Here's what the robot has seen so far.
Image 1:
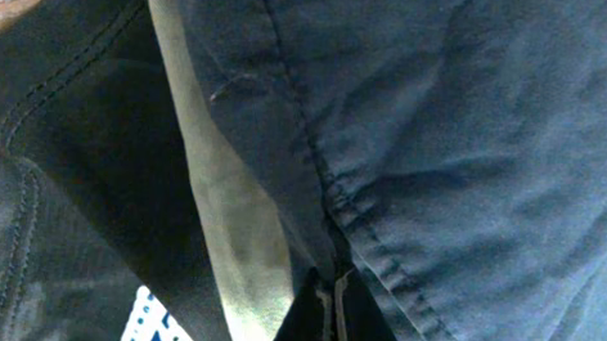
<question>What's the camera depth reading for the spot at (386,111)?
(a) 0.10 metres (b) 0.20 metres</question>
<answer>(a) 0.10 metres</answer>
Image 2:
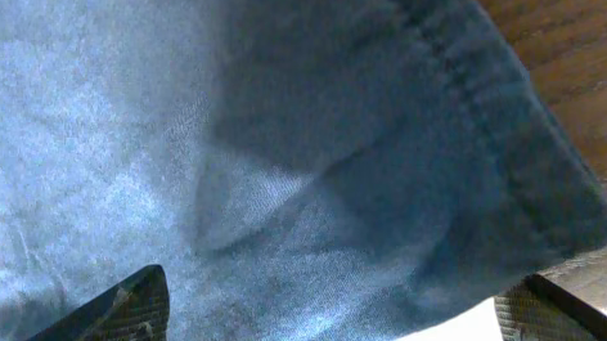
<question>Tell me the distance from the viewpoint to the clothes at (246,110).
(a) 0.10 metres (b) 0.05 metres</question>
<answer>(a) 0.10 metres</answer>
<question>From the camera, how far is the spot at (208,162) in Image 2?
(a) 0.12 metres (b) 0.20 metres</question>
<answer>(a) 0.12 metres</answer>
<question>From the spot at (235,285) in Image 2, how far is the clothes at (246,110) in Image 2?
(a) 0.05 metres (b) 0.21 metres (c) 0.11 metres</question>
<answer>(a) 0.05 metres</answer>
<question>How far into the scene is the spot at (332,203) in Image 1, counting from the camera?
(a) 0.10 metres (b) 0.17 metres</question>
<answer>(a) 0.10 metres</answer>
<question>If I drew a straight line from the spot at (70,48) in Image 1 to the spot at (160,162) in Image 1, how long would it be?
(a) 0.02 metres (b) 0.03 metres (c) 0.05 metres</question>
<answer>(b) 0.03 metres</answer>
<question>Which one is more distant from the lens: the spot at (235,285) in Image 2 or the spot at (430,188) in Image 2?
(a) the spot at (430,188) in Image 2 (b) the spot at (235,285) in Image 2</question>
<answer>(b) the spot at (235,285) in Image 2</answer>
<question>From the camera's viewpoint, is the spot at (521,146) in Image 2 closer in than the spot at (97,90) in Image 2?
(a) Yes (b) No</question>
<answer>(a) Yes</answer>
